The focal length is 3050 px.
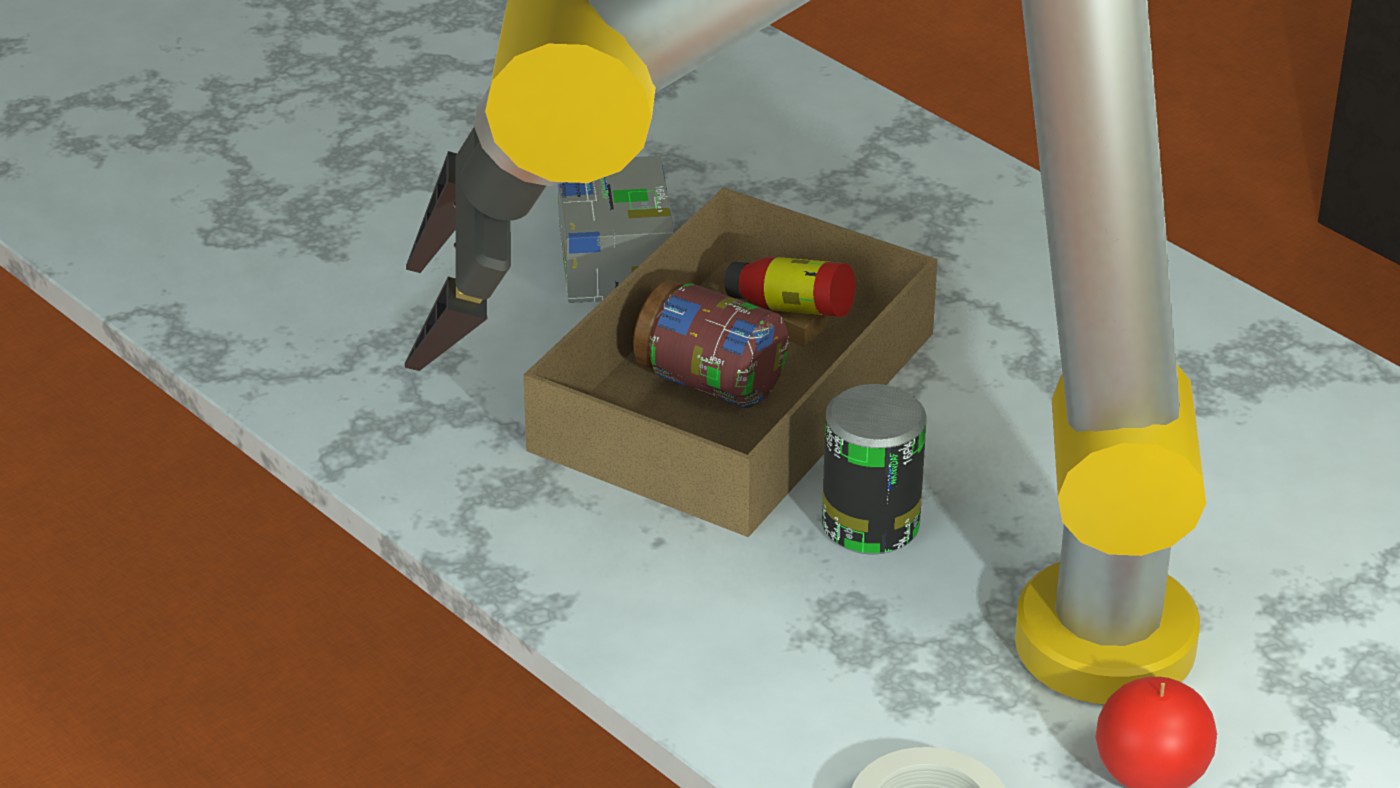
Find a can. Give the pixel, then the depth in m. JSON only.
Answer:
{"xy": [873, 468], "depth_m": 2.225}

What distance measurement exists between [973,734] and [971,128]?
2.022m

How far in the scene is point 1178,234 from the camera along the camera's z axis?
12.673ft

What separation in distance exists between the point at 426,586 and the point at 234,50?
2.509ft

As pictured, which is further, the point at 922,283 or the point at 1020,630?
the point at 922,283

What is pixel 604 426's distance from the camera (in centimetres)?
231.4

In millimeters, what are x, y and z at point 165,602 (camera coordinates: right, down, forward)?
(-578, 226, 3304)

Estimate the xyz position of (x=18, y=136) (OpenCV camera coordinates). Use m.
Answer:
(-0.609, -0.230, 2.730)

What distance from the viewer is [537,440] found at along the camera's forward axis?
2363 mm

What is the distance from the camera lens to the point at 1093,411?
2.031m

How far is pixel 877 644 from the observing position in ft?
7.226

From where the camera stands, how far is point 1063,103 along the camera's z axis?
6.184ft

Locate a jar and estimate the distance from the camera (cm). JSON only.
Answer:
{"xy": [711, 342], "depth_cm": 237.6}

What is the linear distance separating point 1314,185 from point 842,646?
76.23 inches

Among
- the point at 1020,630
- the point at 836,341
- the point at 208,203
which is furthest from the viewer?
the point at 208,203

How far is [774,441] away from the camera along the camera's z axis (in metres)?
2.280

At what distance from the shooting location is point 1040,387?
2.444m

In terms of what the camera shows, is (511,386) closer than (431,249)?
No

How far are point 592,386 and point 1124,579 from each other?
0.513 metres
